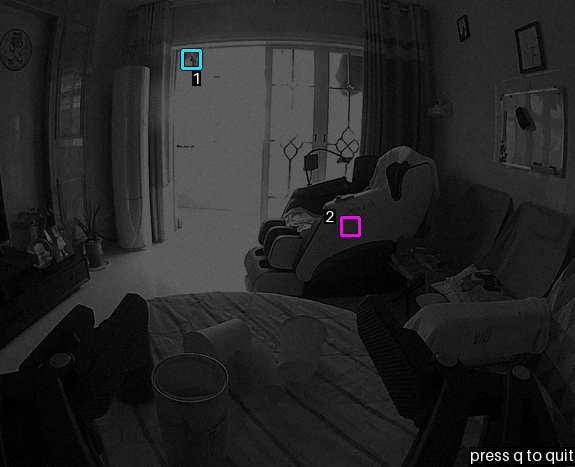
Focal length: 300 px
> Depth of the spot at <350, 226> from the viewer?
Its depth is about 181.8 cm.
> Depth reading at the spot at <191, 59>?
Approximately 289.1 cm.
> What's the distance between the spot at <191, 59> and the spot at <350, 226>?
About 263.5 cm apart.
